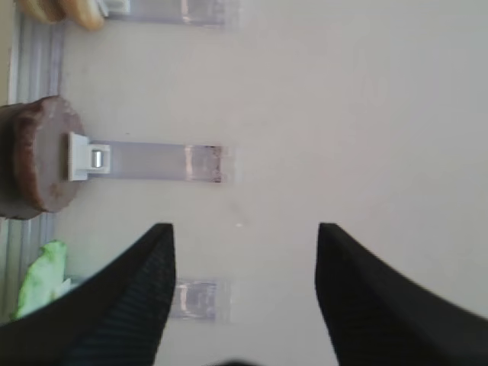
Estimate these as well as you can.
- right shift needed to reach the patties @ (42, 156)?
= No.
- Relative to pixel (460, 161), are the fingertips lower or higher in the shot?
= Lower.
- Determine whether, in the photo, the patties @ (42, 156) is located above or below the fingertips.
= Above.
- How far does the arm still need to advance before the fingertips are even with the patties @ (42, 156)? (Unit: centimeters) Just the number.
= 14.1
